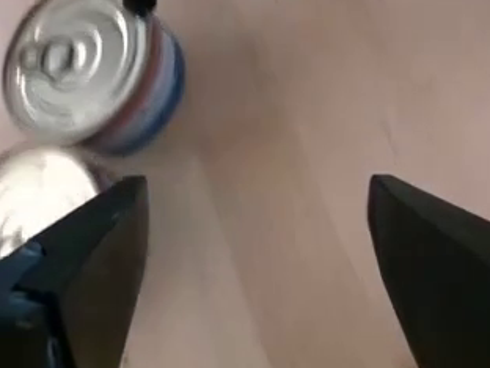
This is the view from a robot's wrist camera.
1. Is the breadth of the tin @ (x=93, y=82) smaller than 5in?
Yes.
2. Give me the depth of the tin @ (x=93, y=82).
~9.2in.
